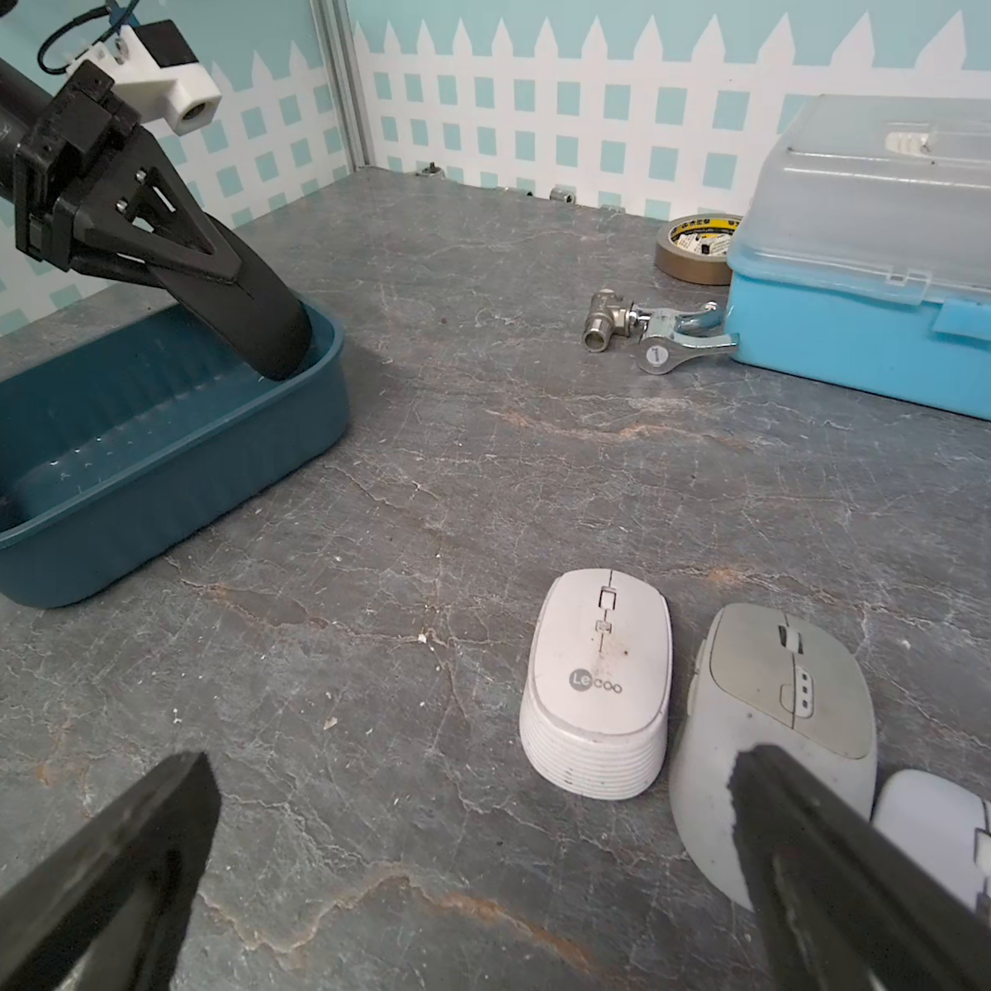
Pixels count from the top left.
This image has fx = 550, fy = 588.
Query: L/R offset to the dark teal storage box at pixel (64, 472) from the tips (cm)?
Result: left 29.5 centimetres
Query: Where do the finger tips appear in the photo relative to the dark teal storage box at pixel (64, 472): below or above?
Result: below
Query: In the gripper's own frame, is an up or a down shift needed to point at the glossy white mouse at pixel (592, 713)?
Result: down
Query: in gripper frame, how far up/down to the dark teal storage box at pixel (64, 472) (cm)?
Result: down 8.4 centimetres
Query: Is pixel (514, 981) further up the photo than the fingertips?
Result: no
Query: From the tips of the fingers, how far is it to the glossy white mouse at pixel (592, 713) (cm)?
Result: 13.0 centimetres
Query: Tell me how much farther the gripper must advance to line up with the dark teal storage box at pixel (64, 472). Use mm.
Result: 290 millimetres
